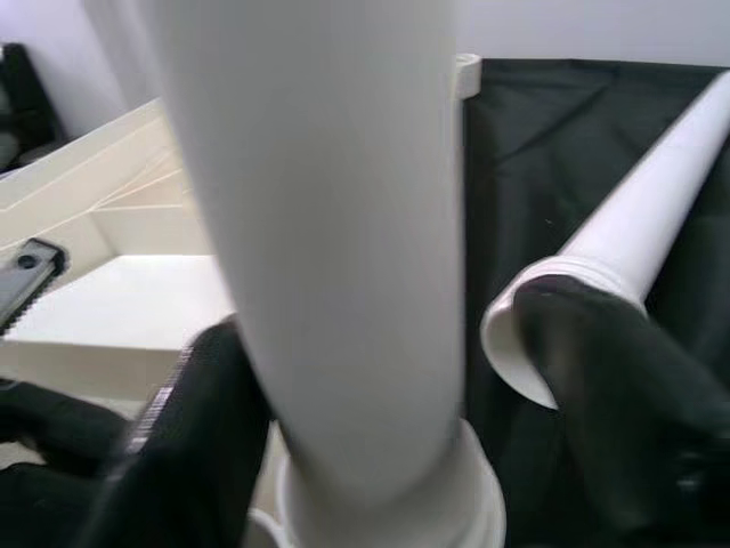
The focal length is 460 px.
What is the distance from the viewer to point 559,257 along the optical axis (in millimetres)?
188

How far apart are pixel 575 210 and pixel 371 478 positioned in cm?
27.4

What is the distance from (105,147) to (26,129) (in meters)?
0.494

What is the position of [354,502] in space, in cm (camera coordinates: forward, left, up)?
(7.6, 0.2, -3.9)

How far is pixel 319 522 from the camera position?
0.083 m

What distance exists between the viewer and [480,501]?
3.37 inches

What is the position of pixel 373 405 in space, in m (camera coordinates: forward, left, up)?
(0.065, -0.001, -0.019)

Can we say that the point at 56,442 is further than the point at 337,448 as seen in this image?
Yes

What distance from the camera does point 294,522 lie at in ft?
0.284

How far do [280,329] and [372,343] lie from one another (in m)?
0.012

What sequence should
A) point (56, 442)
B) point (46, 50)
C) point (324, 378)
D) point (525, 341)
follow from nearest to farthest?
point (324, 378)
point (525, 341)
point (56, 442)
point (46, 50)

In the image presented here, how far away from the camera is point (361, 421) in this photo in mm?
67

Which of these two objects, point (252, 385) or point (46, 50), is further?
point (46, 50)

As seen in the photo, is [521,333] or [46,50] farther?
[46,50]

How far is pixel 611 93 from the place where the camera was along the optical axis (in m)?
0.507

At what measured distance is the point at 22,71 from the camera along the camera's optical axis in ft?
2.566

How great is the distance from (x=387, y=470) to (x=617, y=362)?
3.8 centimetres

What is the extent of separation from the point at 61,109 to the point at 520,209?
88.5 centimetres

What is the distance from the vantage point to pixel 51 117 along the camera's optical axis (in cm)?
83.2

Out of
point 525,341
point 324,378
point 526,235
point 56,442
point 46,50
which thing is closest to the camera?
point 324,378

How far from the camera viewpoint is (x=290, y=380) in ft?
0.214

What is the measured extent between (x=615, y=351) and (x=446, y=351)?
24 millimetres

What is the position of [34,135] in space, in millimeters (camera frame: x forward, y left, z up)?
(764, 553, 222)
